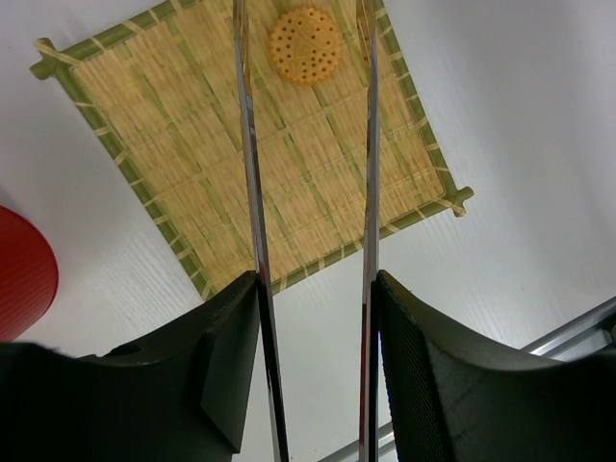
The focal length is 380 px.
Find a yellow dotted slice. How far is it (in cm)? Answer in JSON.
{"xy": [304, 38], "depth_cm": 24.5}
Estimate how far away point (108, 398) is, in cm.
4.8
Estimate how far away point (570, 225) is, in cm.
32.7
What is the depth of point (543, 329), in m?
0.35
